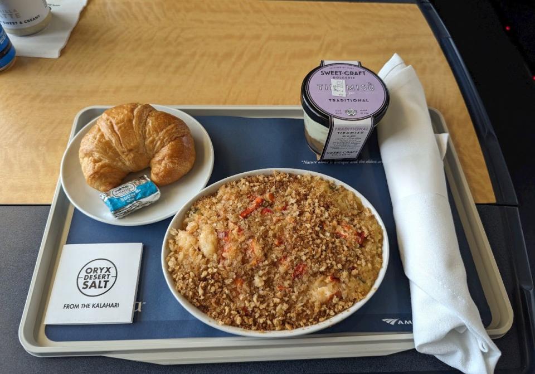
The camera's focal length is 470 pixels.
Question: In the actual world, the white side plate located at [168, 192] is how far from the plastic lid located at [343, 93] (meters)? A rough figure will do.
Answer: 0.18

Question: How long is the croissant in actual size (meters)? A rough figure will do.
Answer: 0.10

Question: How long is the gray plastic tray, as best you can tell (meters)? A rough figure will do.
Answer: 0.38

